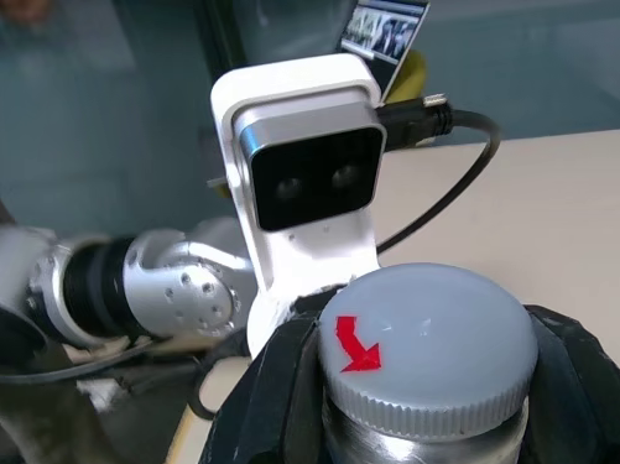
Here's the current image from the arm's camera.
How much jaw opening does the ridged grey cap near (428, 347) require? Approximately 4.8cm.
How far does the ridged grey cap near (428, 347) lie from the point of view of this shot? Approximately 10.8cm.
